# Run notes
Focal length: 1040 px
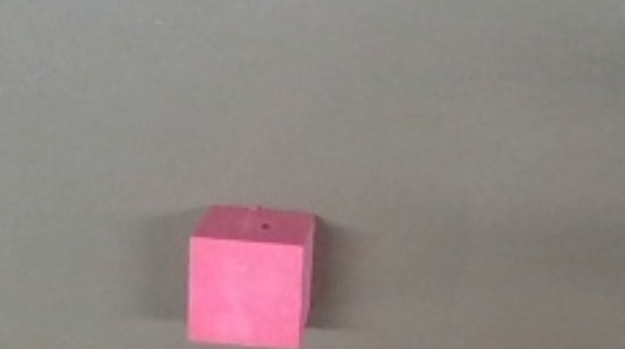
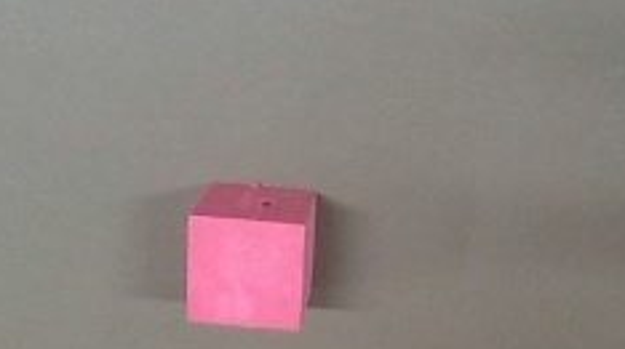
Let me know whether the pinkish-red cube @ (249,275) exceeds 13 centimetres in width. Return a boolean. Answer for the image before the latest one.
false
